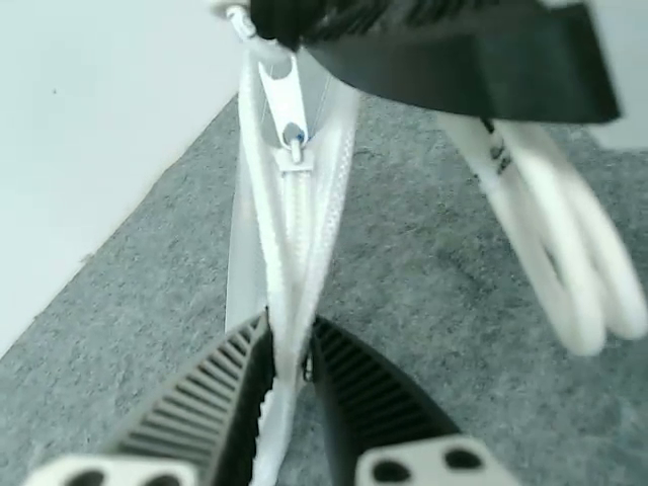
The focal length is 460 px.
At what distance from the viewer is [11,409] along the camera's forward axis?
1.085 ft

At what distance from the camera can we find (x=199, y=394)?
93 mm

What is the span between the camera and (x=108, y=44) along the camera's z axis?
417mm

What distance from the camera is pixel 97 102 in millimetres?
426

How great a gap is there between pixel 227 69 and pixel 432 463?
51.5cm

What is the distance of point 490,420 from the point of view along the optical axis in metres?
0.203

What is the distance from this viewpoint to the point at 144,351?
0.999 feet

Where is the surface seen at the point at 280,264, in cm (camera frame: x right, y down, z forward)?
(-1.2, 0.4, 12.2)

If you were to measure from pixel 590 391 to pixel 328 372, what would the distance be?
149 millimetres

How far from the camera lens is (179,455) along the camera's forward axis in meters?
0.078

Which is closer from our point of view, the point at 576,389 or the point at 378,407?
the point at 378,407

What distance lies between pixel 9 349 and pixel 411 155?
350mm

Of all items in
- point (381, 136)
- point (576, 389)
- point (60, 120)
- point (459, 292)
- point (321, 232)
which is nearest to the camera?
point (321, 232)

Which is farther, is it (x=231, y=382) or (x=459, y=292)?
(x=459, y=292)

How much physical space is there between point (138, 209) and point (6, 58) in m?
0.154

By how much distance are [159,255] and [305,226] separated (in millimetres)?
255

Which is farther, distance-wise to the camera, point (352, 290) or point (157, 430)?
point (352, 290)

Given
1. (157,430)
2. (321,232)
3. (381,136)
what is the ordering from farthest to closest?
1. (381,136)
2. (321,232)
3. (157,430)

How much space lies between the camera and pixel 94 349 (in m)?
0.325

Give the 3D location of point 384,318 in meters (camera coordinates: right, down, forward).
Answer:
(0.032, 0.038, 0.248)

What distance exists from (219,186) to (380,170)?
0.134 meters

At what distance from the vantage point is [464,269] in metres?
0.245

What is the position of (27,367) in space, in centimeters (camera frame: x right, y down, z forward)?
(-22.5, 8.9, 34.7)
